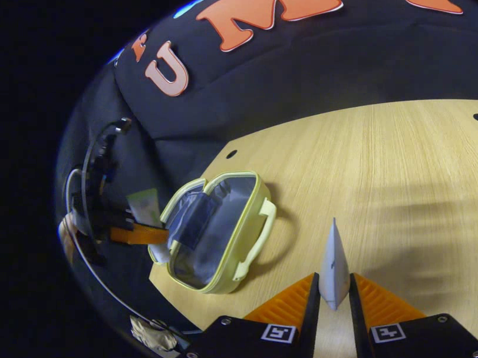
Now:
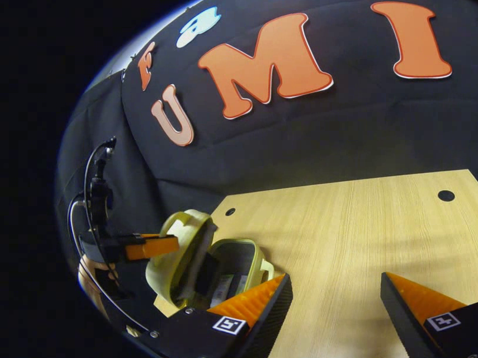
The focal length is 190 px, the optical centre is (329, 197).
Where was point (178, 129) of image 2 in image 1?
[172, 79]
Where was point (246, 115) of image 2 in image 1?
[245, 44]
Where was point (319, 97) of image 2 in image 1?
[328, 18]
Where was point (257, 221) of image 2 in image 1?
[261, 158]
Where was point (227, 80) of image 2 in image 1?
[225, 19]
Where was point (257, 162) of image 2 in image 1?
[259, 94]
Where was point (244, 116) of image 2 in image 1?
[244, 45]
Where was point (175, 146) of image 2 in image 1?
[169, 98]
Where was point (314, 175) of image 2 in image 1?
[326, 103]
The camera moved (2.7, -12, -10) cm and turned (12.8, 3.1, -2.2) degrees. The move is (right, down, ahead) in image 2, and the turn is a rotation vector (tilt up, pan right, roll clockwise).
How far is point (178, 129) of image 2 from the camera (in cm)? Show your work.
Match in image 1: (172, 79)
Lens distortion: too large to triangulate
Depth ≈ 54.2 cm
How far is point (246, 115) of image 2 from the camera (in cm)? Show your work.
Match in image 1: (245, 44)
Lens distortion: too large to triangulate
Depth ≈ 50.1 cm
